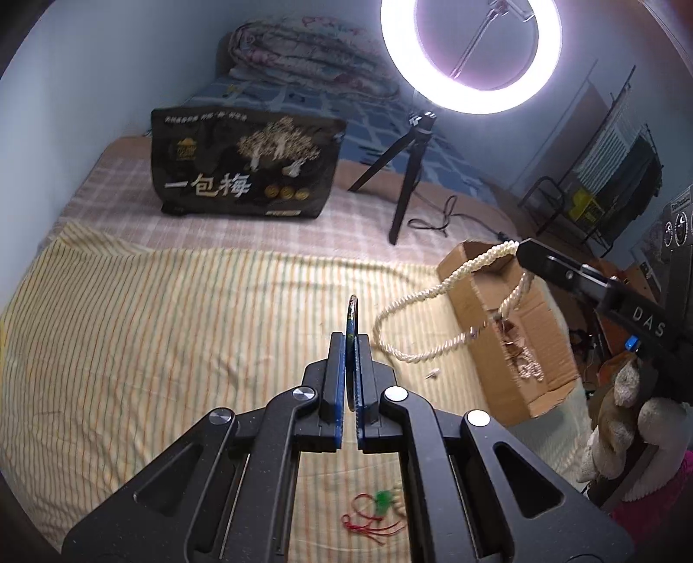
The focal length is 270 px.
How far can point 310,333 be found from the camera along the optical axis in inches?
10.67

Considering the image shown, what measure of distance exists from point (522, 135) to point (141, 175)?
2238 millimetres

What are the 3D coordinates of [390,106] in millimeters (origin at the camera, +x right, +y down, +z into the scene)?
(199, -762, 1037)

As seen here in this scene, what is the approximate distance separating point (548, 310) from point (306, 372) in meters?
0.43

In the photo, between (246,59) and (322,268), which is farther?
(246,59)

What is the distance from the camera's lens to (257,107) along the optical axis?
62.5cm

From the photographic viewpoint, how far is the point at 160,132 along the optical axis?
216mm

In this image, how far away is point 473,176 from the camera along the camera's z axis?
0.81m

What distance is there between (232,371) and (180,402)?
0.197ft

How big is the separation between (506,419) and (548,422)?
5.82 inches

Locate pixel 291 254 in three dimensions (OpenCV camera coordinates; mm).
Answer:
(-67, -24, 316)

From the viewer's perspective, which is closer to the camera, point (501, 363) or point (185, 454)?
point (185, 454)

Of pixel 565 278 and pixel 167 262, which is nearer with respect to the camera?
pixel 565 278

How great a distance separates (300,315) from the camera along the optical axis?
0.28 m

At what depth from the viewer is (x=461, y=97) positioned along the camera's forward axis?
27.0 cm

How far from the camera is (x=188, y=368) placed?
20.3 cm

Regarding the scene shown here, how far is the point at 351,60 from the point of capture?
773 mm
